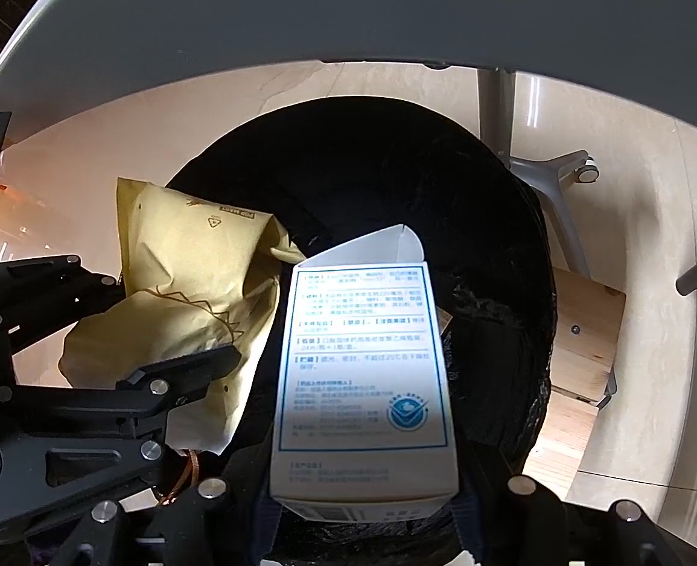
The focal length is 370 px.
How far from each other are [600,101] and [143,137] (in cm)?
179.7

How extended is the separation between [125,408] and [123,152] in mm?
1847

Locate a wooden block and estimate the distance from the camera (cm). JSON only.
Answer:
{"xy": [585, 333], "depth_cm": 31.6}

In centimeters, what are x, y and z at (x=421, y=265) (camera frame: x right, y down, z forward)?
(2.2, -0.5, 11.1)

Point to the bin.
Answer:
[386, 164]

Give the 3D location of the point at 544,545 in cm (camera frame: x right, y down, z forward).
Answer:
(3.7, 4.8, 5.0)

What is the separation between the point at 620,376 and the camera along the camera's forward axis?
0.622 metres

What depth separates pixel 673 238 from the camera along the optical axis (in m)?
0.669

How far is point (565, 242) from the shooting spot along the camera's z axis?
0.663 metres

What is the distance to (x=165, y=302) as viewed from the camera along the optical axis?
0.138m

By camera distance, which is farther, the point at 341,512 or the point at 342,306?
the point at 342,306

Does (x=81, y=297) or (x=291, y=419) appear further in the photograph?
(x=81, y=297)

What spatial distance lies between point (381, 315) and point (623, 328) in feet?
2.669

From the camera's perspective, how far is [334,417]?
83 mm

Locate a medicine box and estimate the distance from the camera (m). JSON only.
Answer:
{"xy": [362, 369], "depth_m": 0.090}

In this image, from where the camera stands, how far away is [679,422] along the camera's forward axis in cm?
53.4

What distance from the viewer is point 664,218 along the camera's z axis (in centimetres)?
69.1

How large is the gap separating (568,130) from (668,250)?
16.76 inches

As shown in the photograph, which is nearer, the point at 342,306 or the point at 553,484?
the point at 342,306

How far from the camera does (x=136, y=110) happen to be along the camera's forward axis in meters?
1.589
